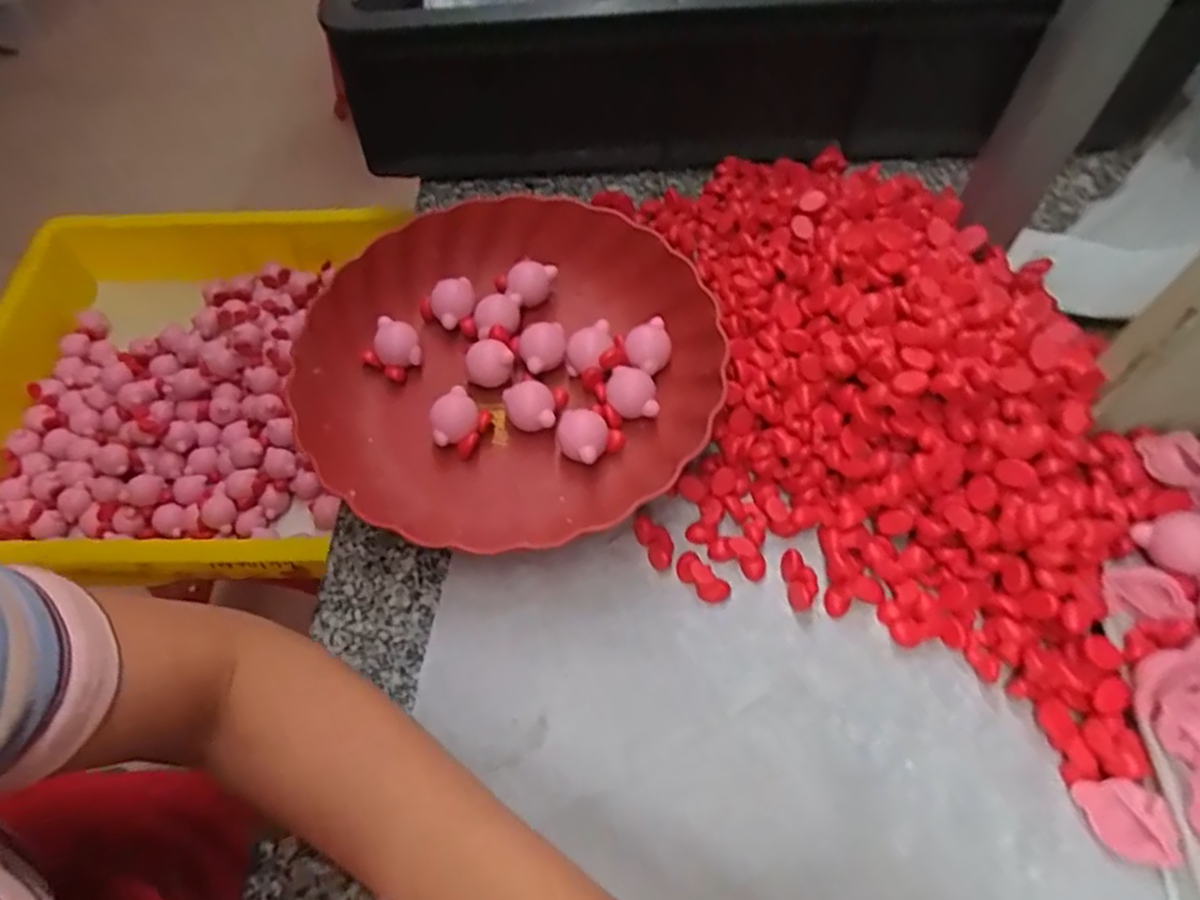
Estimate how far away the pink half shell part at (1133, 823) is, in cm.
30.5
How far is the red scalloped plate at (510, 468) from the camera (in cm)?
43.4
